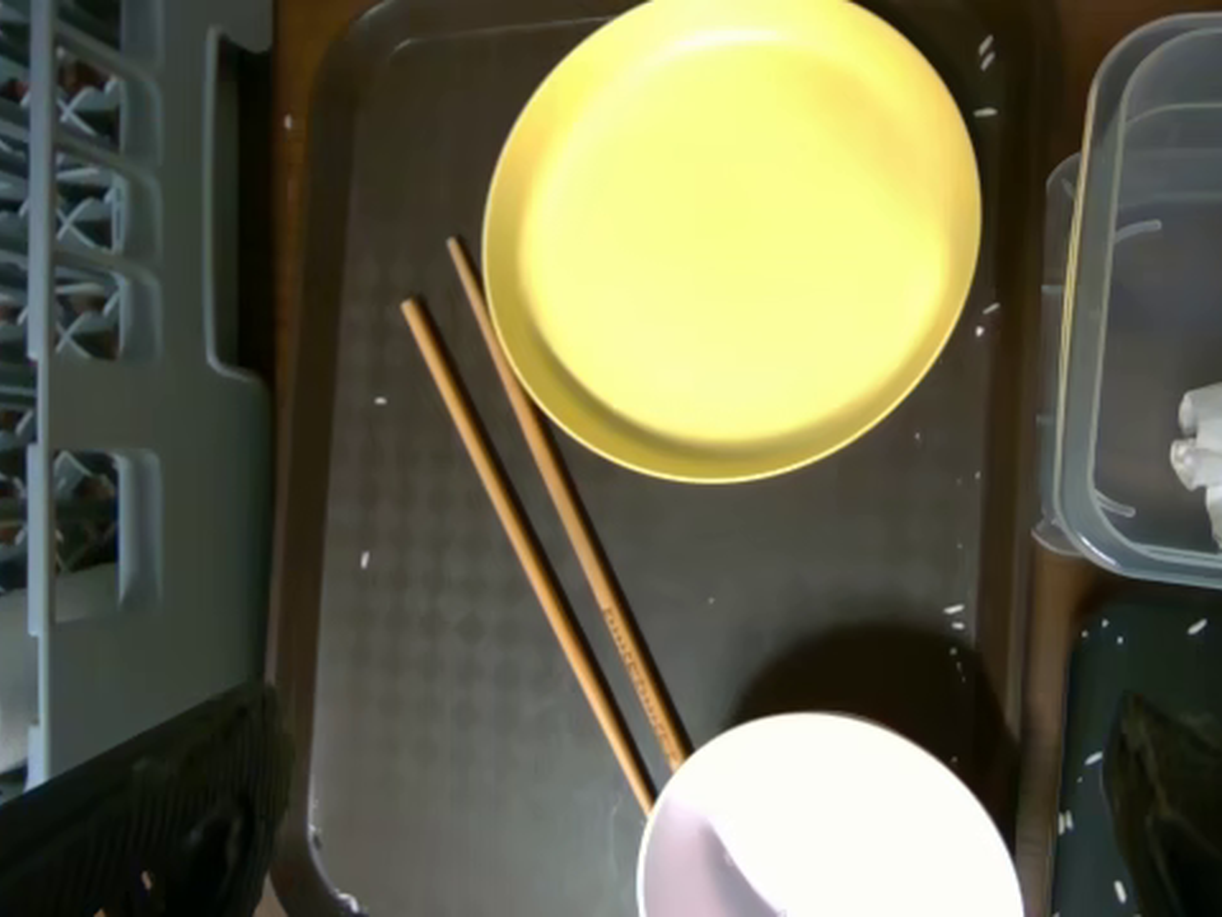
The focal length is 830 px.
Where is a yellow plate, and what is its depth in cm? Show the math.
Location: (731, 207)
Opposite edges: (484, 240), (978, 240)
Apparent span = 978 - 484 = 494 px
Actual span ~ 18.6 cm
Depth = focal length * actual span / apparent span = 830 * 18.6 / 494 = 31.3 cm
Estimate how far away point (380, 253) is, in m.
0.358
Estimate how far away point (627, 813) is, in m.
0.319
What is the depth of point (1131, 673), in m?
0.277
